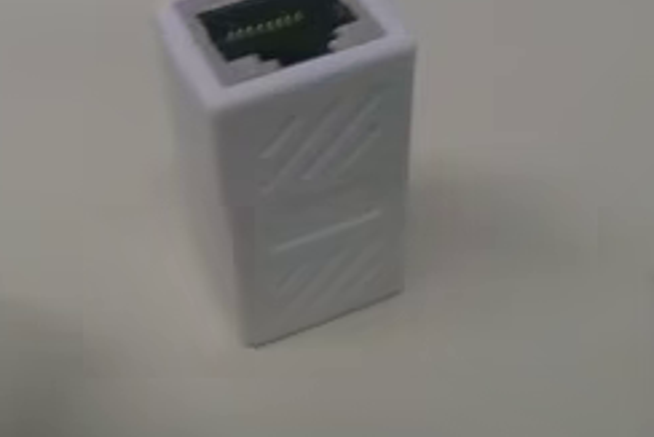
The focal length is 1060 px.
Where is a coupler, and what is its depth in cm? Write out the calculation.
Position in the image: (293, 148)
Endpoints: (211, 172), (410, 118)
Apparent size = √((410 - 211)² + (172 - 118)²) = 206 px
Physical size ≈ 1.9 cm
Depth = focal length × physical size / apparent size = 1060 × 1.9 / 206 = 9.8 cm
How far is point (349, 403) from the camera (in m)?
0.108
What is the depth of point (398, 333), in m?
0.114
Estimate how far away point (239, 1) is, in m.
0.100
